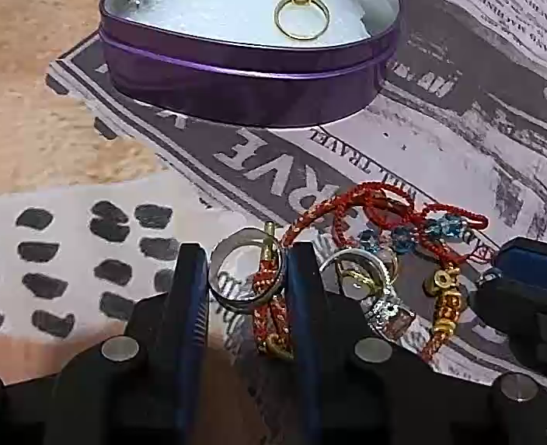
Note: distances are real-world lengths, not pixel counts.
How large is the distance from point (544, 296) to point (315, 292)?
70 millimetres

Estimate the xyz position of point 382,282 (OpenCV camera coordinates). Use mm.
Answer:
(30, 17, 130)

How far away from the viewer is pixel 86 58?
0.158m

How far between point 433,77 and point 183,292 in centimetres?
12.8

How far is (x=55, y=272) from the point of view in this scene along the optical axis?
114mm

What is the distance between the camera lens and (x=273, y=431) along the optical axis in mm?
109

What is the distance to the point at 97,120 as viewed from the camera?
5.81 inches

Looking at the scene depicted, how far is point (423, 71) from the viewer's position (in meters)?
0.172

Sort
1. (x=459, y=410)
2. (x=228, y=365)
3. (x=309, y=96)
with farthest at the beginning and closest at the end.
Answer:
1. (x=309, y=96)
2. (x=228, y=365)
3. (x=459, y=410)

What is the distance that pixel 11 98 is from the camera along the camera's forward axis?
5.51 inches

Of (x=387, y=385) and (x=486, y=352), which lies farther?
(x=486, y=352)

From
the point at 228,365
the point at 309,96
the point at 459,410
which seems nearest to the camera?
the point at 459,410

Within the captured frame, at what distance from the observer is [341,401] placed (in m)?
0.077

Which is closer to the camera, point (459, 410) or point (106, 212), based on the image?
point (459, 410)

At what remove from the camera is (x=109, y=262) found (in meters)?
0.123

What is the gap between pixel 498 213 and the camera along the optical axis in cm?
14.8

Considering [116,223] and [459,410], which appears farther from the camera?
[116,223]

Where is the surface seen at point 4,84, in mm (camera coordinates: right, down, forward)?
(-93, -44, 141)

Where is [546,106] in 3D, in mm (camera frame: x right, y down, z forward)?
(115, -43, 172)

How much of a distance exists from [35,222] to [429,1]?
184 mm

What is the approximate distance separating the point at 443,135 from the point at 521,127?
3.8 centimetres

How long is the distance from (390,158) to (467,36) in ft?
0.268
